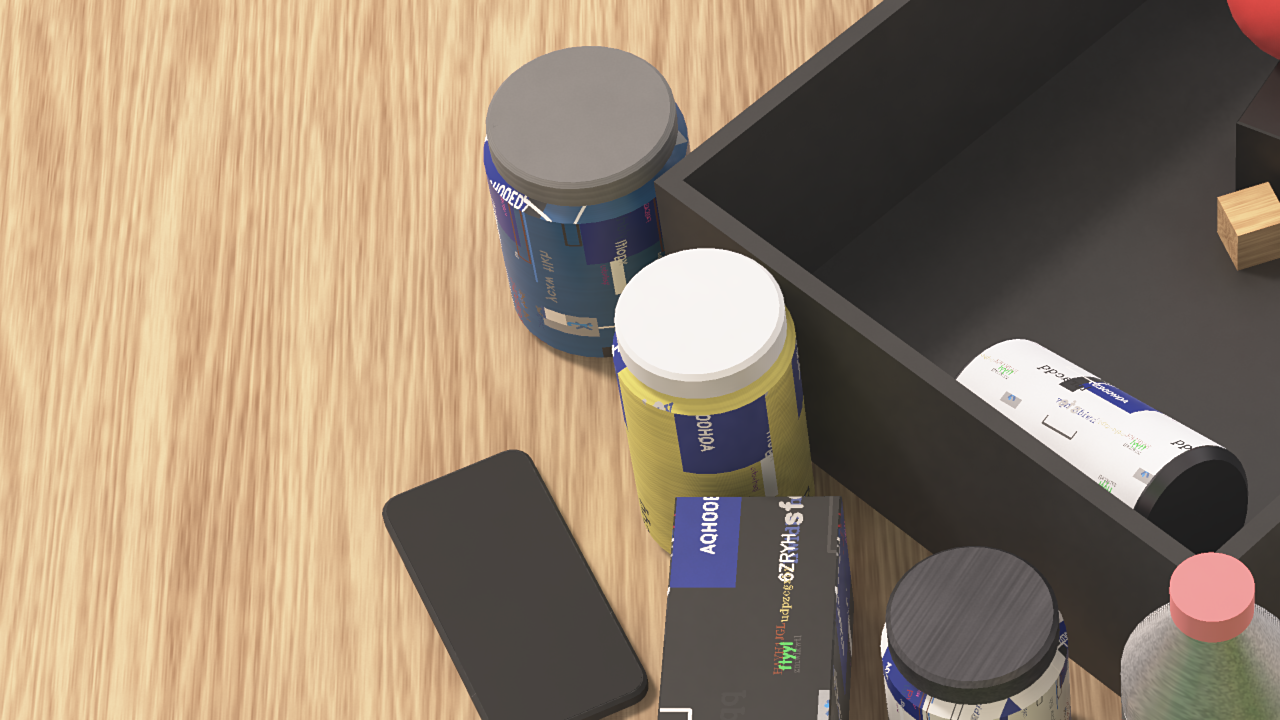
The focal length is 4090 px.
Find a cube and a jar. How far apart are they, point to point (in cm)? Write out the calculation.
Cube: pixel (1250, 225), depth ≈ 174.3 cm
Jar: pixel (579, 186), depth ≈ 168.0 cm
Difference in the image plane ≈ 28.5 cm
Depth difference = 174.3 - 168.0 = 6.3 cm
Distance = √(difference in the image plane² + depth difference²) = √(28.5² + 6.3²) = 29.2 cm
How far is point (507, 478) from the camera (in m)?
1.724
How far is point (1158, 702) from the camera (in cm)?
147.8
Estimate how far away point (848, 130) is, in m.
1.739
